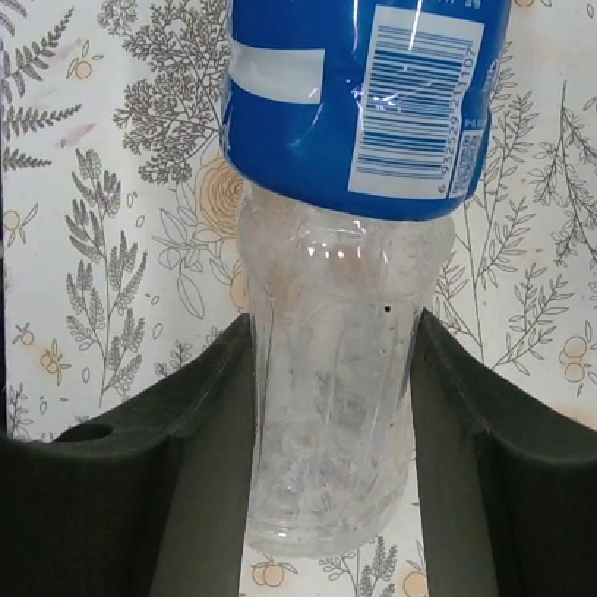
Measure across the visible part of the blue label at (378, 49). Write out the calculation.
Physical size ~ 5.0 cm
Endpoints: (233, 36), (497, 60)
Size in pixels = sqrt((497 - 233)**2 + (60 - 36)**2) = 265 px
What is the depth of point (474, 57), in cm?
10.4
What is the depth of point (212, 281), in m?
0.246
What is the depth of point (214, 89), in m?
0.248
